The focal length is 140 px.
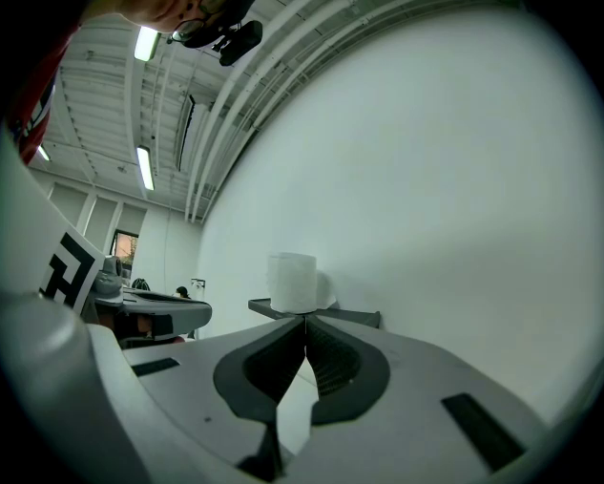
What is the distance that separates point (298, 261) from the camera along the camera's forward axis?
0.789 feet

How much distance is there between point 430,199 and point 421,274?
12.4 centimetres

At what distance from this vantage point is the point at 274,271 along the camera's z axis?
240 millimetres

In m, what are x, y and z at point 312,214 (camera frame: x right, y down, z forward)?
(0.029, -0.077, 0.397)

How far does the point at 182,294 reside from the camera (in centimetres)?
220.3

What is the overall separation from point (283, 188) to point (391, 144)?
41.3cm

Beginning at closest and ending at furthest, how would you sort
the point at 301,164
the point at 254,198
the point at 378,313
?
the point at 378,313 < the point at 301,164 < the point at 254,198

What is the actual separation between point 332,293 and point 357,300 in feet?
0.187

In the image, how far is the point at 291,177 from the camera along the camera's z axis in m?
0.543

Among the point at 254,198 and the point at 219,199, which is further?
the point at 219,199

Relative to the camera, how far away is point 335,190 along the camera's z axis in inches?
13.91

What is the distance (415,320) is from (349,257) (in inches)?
6.36

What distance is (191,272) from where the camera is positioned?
10.868ft

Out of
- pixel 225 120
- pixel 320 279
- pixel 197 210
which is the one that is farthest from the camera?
pixel 197 210

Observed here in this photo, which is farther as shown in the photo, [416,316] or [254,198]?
[254,198]

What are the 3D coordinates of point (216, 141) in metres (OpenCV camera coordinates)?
(-1.013, -1.180, 1.356)

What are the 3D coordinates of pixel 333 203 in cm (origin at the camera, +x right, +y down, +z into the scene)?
(7.8, -9.5, 34.8)

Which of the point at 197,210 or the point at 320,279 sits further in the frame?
the point at 197,210

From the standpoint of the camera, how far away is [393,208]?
0.770 ft

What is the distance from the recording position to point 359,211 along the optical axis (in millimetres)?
288

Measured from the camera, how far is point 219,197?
84.58 inches

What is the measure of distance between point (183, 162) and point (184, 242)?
2.482 meters

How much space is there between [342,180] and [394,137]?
6.49 inches
